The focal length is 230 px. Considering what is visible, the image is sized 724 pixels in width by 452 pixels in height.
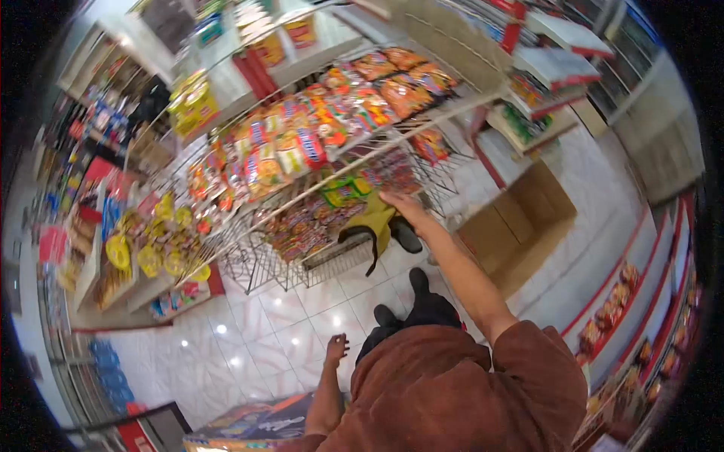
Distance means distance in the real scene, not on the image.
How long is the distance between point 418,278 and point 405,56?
1.18 m

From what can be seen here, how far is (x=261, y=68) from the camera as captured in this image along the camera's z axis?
0.47 m

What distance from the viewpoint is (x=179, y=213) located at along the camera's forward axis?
58.9cm

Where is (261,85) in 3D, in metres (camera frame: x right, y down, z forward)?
(-0.267, -0.405, 0.514)

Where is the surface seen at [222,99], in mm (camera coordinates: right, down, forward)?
(-386, -377, 503)

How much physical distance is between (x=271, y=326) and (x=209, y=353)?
809 mm

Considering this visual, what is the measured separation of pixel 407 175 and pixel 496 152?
104.7 centimetres

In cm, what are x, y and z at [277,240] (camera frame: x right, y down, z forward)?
(-37.9, 4.7, 105.2)

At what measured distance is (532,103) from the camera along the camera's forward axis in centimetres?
80.6

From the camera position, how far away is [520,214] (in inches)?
30.81

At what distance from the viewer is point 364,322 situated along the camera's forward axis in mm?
1399

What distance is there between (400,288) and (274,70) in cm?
129.5

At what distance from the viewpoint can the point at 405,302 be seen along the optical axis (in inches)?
53.42

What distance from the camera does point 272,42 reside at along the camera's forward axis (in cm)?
43.3

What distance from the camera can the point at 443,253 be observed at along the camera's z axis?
46.9 cm

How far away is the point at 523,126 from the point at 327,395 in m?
1.53

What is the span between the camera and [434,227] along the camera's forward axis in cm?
48.0

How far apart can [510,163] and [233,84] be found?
1.76m
